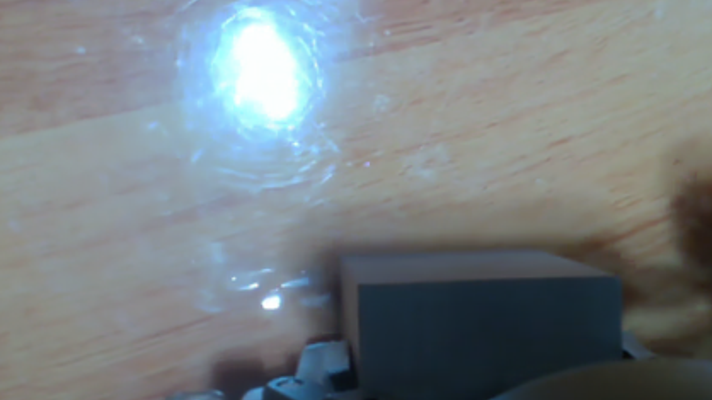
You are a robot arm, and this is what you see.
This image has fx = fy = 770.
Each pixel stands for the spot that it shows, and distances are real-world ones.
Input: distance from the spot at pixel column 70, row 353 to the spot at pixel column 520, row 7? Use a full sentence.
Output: The actual distance between the spot at pixel column 70, row 353 and the spot at pixel column 520, row 7 is close to 16.6 cm.
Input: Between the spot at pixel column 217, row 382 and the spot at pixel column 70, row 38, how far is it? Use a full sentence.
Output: The spot at pixel column 70, row 38 and the spot at pixel column 217, row 382 sit about 10.9 cm from each other.
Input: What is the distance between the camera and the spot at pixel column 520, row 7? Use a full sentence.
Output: The spot at pixel column 520, row 7 lies at roughly 23.0 cm from the camera.
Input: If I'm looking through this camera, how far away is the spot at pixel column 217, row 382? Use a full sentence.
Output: From where the picture was taken, the spot at pixel column 217, row 382 is about 22.7 cm away.
